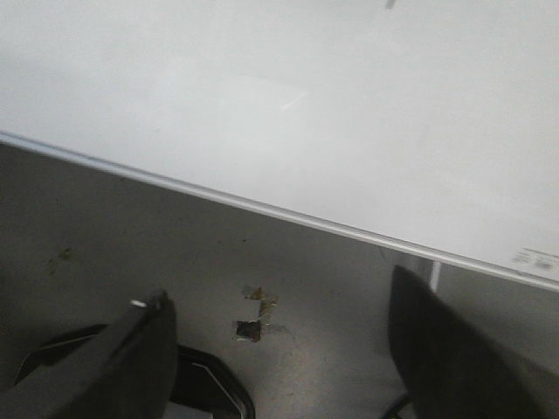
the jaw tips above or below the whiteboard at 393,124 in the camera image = below
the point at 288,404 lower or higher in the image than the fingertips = lower
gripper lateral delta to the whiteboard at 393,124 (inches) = right 4.0
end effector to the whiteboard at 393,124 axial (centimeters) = 29.9
